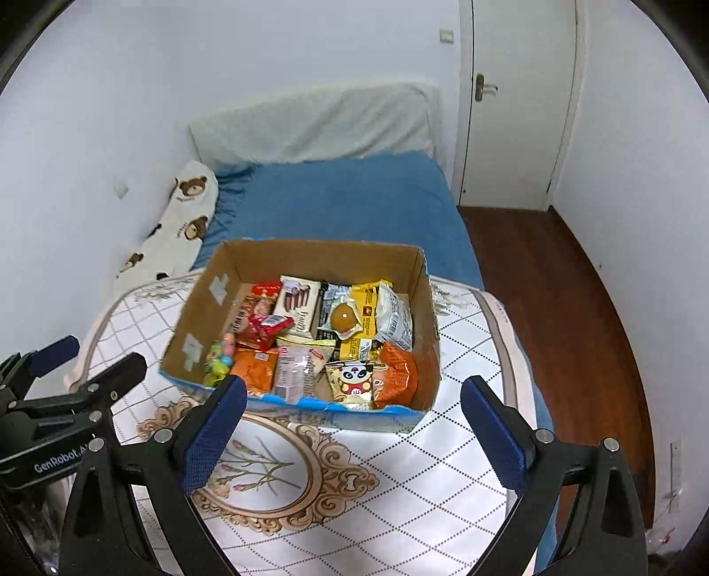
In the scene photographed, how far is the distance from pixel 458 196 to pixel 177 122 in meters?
1.854

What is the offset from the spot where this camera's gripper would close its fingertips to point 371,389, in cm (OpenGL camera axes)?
(2.2, -7.3, -18.8)

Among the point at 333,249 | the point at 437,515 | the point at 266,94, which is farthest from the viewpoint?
the point at 266,94

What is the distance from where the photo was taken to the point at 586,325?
3.622 feet

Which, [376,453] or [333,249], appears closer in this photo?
[376,453]

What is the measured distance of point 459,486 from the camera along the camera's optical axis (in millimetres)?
270

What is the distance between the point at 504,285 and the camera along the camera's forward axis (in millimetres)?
1321

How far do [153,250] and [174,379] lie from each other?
1.005 meters

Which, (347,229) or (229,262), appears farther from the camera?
(347,229)

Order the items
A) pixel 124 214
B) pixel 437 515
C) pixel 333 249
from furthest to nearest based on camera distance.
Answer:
pixel 124 214 > pixel 333 249 > pixel 437 515

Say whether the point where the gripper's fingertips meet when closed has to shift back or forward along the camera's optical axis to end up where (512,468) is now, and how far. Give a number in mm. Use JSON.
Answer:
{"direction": "back", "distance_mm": 66}

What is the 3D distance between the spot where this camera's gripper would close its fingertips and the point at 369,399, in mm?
199

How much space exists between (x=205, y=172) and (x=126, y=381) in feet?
4.906

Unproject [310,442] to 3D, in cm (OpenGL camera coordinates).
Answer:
(-5.3, -18.7, -31.9)

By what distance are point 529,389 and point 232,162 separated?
68.21 inches

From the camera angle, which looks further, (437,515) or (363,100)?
(363,100)

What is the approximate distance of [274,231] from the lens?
3.513 feet

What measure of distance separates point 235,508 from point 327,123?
1572 mm

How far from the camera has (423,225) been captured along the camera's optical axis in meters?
1.006

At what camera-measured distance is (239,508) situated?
10.65 inches

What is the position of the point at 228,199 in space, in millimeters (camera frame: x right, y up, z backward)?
(-637, 508, -1257)

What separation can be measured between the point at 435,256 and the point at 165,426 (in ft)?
2.949

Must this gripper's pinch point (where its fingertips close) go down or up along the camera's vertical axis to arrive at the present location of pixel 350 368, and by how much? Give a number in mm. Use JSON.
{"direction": "down", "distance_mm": 53}

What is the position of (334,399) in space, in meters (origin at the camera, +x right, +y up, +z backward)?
(-0.022, -0.125, -0.322)

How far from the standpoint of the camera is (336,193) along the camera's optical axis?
1180 mm

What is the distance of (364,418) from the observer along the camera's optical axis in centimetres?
26.4

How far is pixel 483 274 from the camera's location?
1.374m
